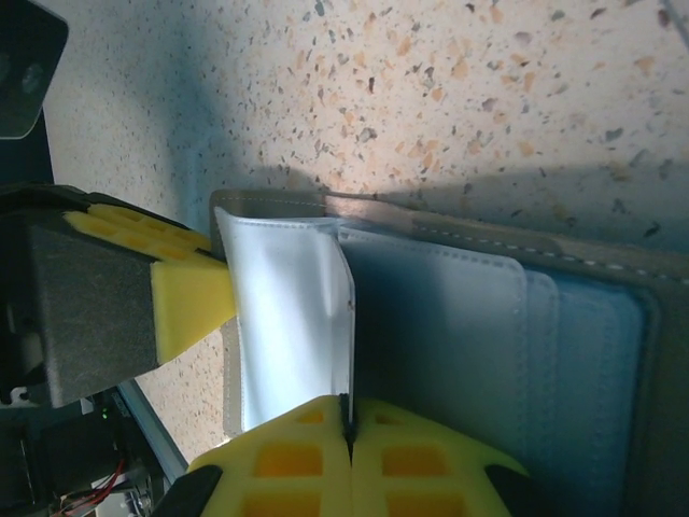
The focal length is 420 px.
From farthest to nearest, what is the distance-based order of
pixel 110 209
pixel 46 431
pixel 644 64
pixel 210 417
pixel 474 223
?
pixel 46 431 > pixel 210 417 > pixel 110 209 > pixel 474 223 > pixel 644 64

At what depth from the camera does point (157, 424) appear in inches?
13.27

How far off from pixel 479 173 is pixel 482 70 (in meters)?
0.020

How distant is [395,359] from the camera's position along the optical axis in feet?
0.300

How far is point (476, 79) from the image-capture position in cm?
8.3

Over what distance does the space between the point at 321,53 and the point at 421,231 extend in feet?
0.193

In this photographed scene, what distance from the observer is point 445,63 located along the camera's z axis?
0.088 m

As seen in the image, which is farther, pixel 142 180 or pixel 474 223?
pixel 142 180

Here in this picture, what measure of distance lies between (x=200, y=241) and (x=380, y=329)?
0.100m

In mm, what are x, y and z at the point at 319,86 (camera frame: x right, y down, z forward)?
(-8, -50, 119)

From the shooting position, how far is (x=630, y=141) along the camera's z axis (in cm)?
6.5

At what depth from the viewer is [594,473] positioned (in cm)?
6.5

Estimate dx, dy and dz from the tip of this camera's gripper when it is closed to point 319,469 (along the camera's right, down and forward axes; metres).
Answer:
(-0.006, -0.003, -0.028)

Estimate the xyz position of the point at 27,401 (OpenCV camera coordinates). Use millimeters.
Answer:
(-100, 43, 131)

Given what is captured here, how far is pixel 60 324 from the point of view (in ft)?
0.405

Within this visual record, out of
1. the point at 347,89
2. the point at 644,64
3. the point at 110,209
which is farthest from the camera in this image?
the point at 110,209

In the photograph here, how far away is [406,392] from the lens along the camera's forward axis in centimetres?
9.0

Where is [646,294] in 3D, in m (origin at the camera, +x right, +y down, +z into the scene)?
(0.047, 0.005, 0.065)

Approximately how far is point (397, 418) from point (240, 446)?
1.13 inches

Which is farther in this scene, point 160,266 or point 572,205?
point 160,266

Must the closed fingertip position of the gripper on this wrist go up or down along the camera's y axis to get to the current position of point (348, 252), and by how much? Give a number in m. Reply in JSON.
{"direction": "up", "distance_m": 0.037}

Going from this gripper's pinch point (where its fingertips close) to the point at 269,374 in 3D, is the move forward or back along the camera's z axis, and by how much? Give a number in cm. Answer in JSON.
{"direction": "forward", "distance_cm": 3.9}

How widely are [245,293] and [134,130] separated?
17.1cm

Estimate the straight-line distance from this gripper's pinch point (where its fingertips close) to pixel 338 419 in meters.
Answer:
0.016

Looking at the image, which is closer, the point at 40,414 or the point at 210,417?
the point at 210,417

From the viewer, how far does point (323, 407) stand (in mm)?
83
